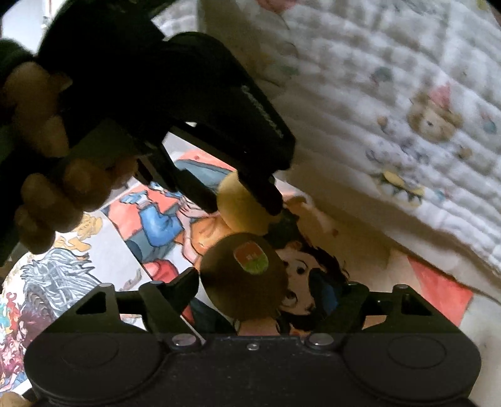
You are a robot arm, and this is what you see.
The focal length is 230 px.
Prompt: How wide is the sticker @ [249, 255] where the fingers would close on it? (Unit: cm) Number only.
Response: 1.7

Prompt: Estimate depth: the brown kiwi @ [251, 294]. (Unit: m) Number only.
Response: 0.136

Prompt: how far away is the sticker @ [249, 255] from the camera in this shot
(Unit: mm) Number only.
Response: 143

